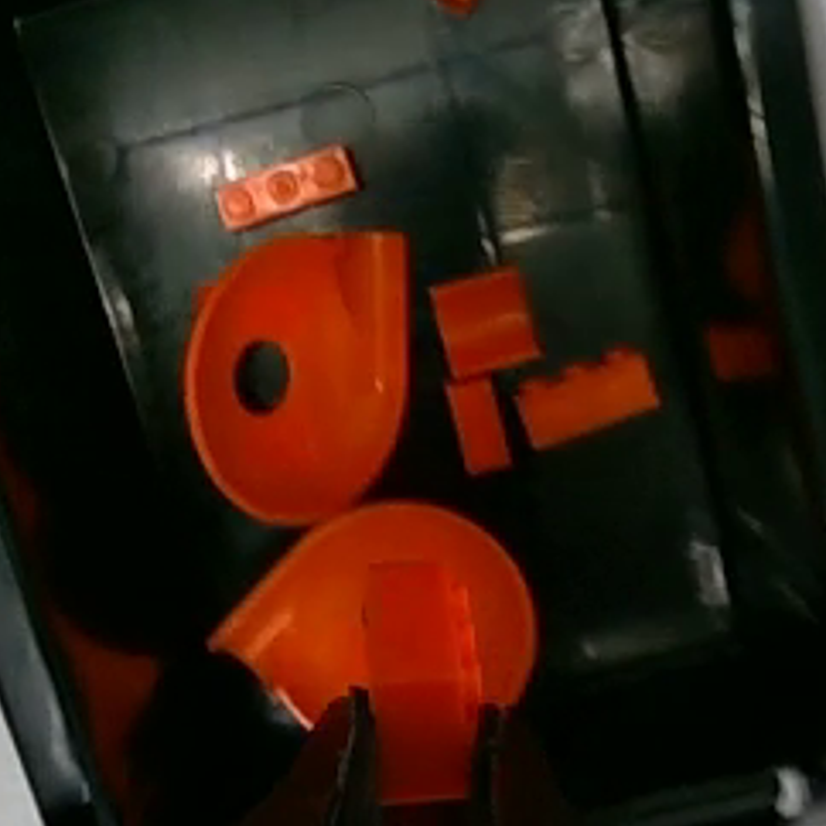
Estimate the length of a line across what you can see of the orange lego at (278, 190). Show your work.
Real span ≈ 2.4 cm
Edge pixels: (219, 210), (352, 166)
Span in pixels = sqrt((352 - 219)^2 + (210 - 166)^2) = 140 px
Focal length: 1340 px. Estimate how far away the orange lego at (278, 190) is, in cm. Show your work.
Distance = focal length * real span / span in pixels = 1340 * 2.4 / 140 = 23.0 cm
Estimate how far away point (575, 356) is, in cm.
24.1
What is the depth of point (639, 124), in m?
0.23
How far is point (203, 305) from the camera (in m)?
0.22
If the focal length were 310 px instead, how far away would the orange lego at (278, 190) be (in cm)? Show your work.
Distance = focal length * real span / span in pixels = 310 * 2.4 / 140 = 5.3 cm
